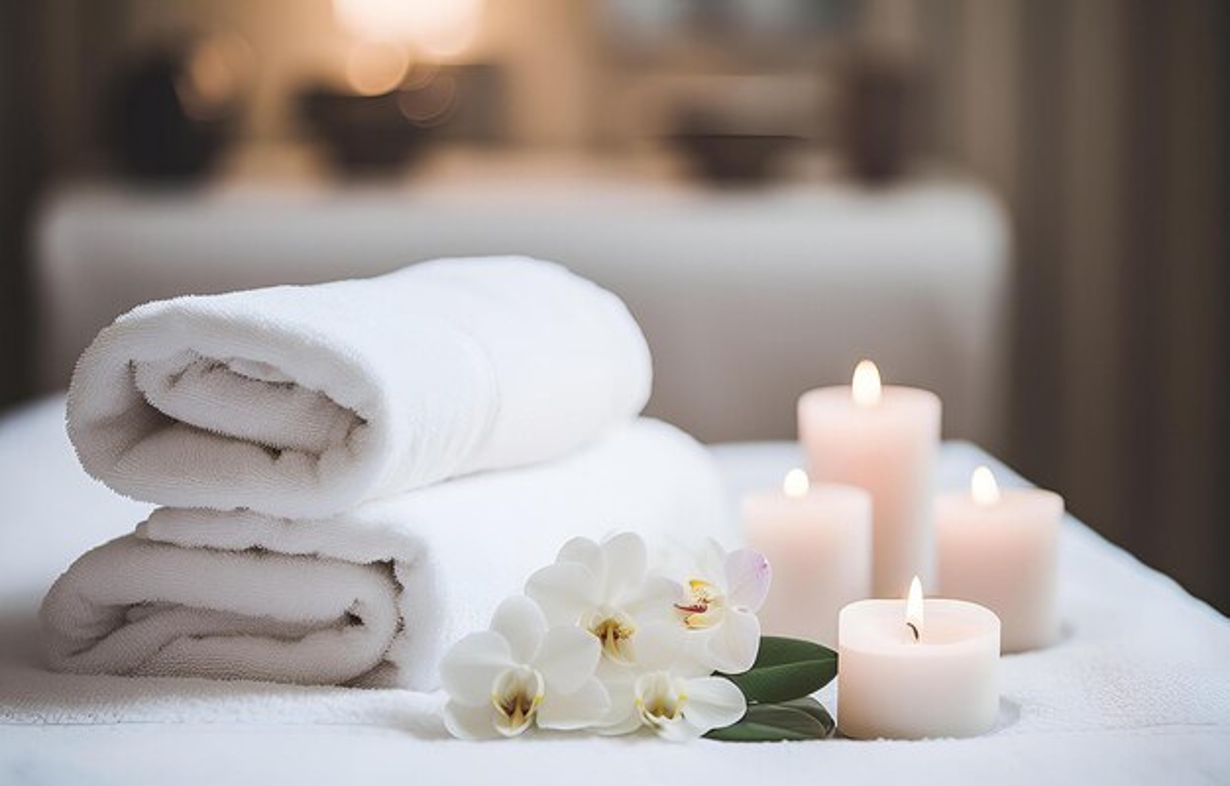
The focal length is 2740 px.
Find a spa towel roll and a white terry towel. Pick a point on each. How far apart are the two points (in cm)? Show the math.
Spa towel roll: pixel (352, 384), depth: about 120.4 cm
White terry towel: pixel (366, 568), depth: about 122.9 cm
Offset in the image plane: about 8.3 cm
Depth offset = 122.9 - 120.4 = 2.5 cm
Distance = sqrt(offset in the image plane^2 + depth offset^2) = sqrt(8.3^2 + 2.5^2) = 8.7 cm
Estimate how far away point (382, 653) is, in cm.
123.9
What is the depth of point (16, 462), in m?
1.67
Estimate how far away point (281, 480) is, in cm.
121.7
